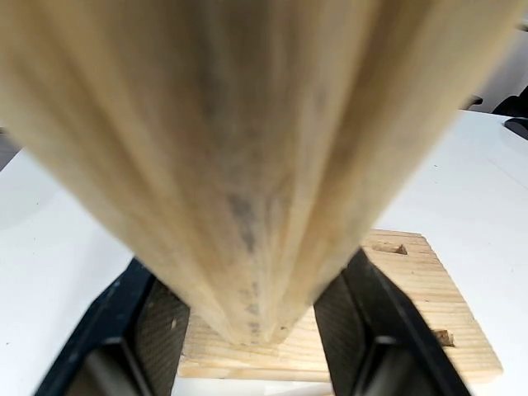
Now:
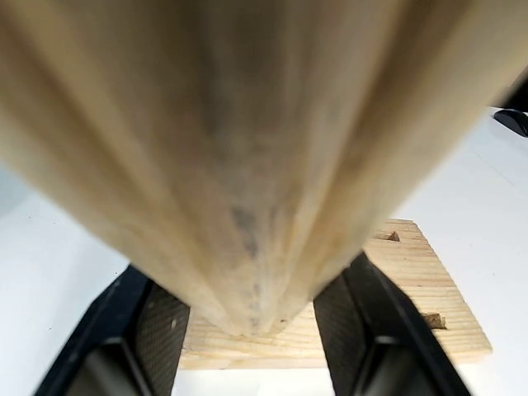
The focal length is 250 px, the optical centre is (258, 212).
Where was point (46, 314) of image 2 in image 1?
hidden
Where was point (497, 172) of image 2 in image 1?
[497, 184]
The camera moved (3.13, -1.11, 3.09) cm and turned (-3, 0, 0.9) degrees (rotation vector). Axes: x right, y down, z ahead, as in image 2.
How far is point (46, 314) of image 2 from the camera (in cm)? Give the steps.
In image 1: hidden, so can't triangulate
Depth ≈ 16.3 cm
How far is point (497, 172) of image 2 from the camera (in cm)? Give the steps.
In image 1: (497, 184)
Lens distortion: small
Without the rotation = (497, 184) rotated by (3, 0, -0.9) degrees = (498, 167)
Parallax in y = 167 - 172 = -5 px, too small to triangulate
Depth ≈ 34.3 cm
